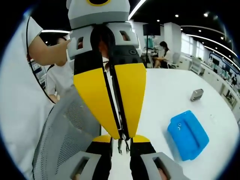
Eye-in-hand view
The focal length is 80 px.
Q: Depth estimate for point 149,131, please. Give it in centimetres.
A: 24 centimetres.
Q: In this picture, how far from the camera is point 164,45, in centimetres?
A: 152 centimetres.
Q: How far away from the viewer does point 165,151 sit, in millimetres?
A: 175 millimetres.
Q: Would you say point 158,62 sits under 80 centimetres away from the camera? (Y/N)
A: N.
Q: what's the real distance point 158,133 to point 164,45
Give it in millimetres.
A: 2206 millimetres.
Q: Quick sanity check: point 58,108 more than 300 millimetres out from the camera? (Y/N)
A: N.
